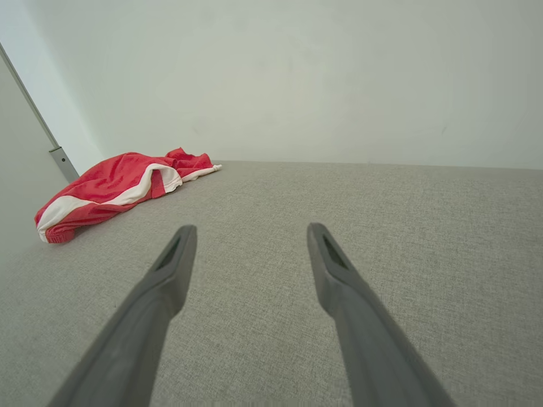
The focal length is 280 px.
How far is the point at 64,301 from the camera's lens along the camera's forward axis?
27.3 centimetres

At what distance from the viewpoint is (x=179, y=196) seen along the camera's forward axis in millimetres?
414

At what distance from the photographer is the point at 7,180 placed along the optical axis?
2.826 feet

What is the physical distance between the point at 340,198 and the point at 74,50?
1011mm

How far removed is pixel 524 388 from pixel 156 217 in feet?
1.246

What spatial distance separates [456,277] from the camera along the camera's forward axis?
0.634 ft

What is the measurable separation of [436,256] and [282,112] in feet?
1.581

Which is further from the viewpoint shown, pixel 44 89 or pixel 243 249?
pixel 44 89

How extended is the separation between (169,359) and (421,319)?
6.87 inches

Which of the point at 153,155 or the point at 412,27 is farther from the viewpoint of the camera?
the point at 153,155

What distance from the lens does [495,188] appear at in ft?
0.924

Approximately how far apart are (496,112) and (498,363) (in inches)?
17.10

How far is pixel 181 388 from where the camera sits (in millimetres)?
170

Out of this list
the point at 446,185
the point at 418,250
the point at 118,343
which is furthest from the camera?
the point at 446,185

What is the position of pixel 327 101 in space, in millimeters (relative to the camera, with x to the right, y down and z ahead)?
(107, -199, 560)

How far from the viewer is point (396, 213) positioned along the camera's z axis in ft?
0.885

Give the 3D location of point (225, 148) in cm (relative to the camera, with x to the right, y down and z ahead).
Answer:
(-12.4, -14.7, 75.3)

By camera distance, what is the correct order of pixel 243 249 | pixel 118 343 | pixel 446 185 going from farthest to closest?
pixel 446 185 > pixel 243 249 > pixel 118 343

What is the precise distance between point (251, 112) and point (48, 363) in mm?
583

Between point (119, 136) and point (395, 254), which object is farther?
point (119, 136)

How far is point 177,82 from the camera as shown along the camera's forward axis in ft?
2.377

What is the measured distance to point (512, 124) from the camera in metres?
0.434

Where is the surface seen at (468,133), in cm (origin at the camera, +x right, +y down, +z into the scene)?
(32.3, -11.5, 46.9)
